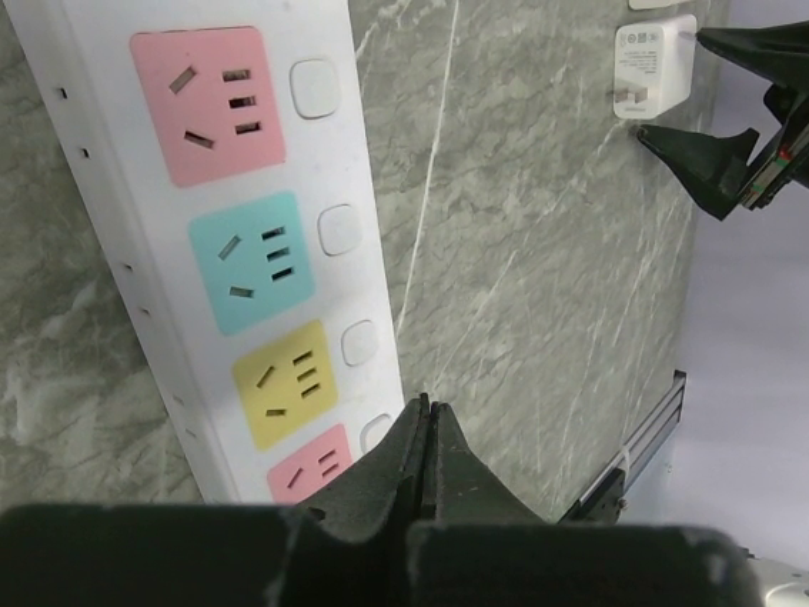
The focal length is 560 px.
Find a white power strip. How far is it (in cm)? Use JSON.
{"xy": [207, 117], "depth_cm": 13.7}
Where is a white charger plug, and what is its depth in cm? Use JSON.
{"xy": [654, 50], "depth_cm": 33.8}
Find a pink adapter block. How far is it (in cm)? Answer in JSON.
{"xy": [207, 84], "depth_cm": 13.5}
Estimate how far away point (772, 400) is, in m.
0.639
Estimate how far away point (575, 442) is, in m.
0.472
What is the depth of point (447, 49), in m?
0.236
